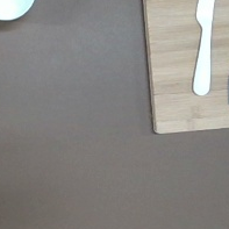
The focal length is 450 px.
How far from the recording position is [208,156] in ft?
2.233

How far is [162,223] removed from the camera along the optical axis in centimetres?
67.7

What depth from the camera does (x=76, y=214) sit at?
2.146ft

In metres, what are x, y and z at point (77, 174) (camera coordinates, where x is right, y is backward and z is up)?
(-0.055, -0.650, -0.086)

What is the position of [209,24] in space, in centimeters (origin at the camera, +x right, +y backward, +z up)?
(12.8, -65.0, 12.4)

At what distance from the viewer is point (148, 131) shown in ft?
2.175

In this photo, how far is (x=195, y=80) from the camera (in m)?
0.653

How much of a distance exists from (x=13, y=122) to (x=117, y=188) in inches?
6.99

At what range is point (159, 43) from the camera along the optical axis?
0.643m

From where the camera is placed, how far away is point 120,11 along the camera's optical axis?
0.643 meters

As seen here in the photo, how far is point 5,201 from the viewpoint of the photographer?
635 mm

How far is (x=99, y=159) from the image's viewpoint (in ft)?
2.145

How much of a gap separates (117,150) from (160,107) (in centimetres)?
8.6

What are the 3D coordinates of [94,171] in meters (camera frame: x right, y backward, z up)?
(-0.030, -0.654, -0.081)
